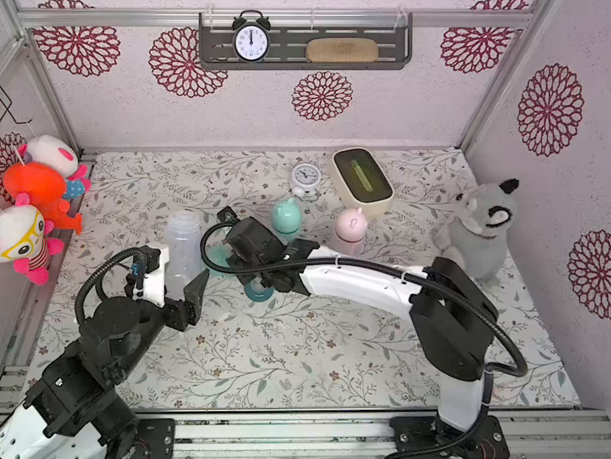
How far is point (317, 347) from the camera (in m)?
0.866
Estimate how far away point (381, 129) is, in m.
1.246
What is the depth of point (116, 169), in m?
1.197
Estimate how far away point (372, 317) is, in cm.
91.4
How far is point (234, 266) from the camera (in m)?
0.792
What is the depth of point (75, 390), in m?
0.508
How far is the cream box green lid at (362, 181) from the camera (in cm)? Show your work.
Endpoints: (332, 181), (391, 181)
Physical span ≈ 15.2 cm
Span in the image = 391 - 332 = 59 px
Focal length ≈ 410 px
Distance = focal length × physical span / span in the image = 410 × 15.2 / 59 = 105.6 cm
